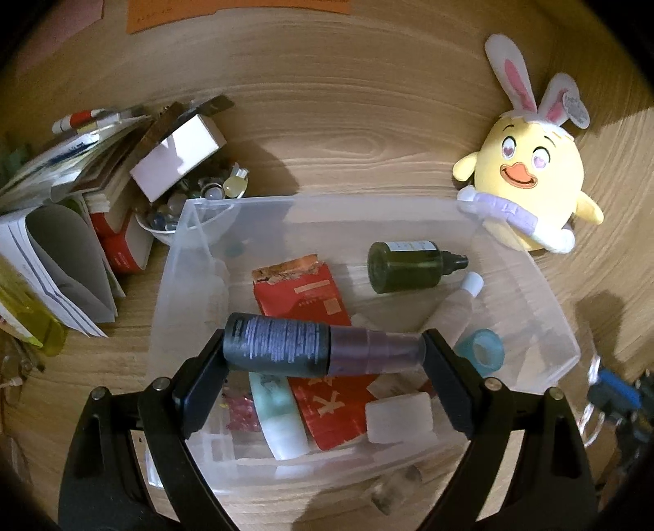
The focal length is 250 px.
The depth of the white block at (399, 417) is 113 millimeters.
The range from the camera to the teal tape roll at (484, 351) is 163 millimeters.
In this image, the depth of the red packet at (303, 290) is roughly 168 millimeters.
A straight line from the yellow chick plush at (531, 180) to the mint tube at (278, 413) would be 314 millimeters long.
Of the green bottle at (409, 266) and the mint tube at (278, 413), the more distant from the viewpoint is the green bottle.
